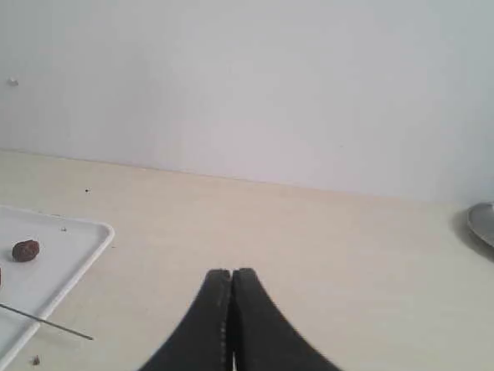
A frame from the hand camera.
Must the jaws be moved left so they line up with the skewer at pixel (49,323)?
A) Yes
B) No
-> A
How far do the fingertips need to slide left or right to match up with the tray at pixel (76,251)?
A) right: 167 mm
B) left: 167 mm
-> B
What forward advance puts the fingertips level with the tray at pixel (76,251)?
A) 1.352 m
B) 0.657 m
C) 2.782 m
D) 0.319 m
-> D
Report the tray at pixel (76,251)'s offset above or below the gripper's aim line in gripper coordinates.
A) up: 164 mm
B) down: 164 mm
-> B
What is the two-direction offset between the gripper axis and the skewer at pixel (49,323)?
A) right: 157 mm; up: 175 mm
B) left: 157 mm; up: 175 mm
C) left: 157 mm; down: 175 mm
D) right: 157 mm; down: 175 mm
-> C
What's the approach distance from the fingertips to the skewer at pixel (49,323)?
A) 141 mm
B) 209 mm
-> B
